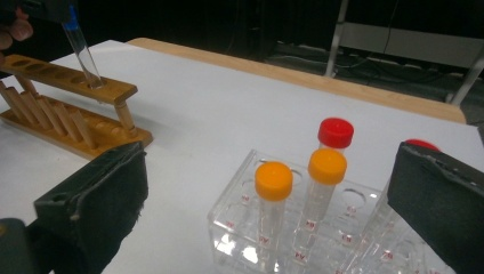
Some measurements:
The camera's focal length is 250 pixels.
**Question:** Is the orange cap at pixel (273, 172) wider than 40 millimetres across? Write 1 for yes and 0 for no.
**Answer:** 0

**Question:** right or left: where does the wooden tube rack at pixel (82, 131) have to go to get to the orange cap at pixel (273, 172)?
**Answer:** Right

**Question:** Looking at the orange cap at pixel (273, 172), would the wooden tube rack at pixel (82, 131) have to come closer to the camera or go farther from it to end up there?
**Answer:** Closer

